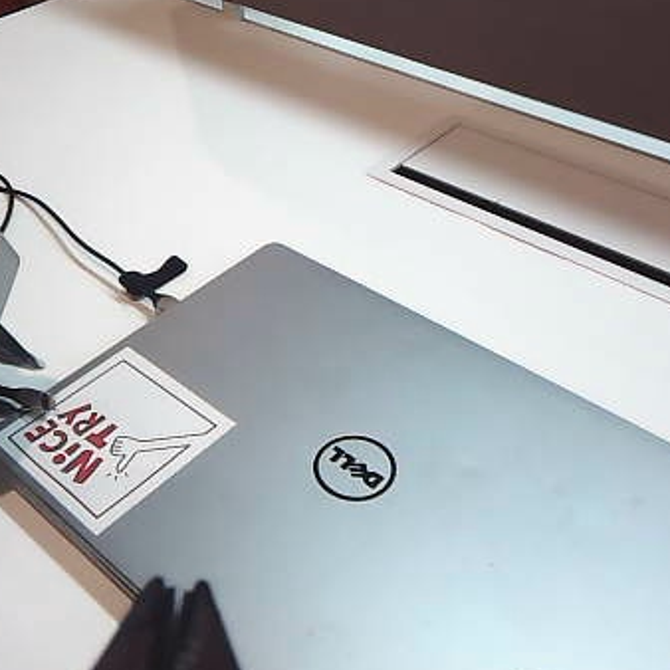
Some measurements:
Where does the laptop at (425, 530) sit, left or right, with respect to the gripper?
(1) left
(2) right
(2)
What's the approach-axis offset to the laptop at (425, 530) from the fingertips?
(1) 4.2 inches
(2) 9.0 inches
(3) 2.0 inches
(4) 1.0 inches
(2)
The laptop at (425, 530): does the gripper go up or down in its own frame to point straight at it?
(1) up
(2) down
(2)
